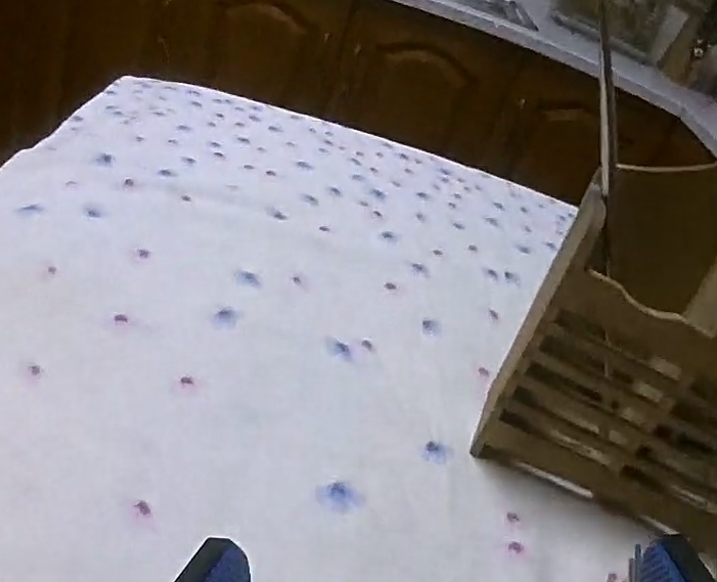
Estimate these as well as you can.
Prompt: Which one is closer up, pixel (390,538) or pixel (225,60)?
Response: pixel (390,538)

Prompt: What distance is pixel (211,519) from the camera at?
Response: about 9.2 in

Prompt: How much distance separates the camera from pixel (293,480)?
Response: about 10.3 in

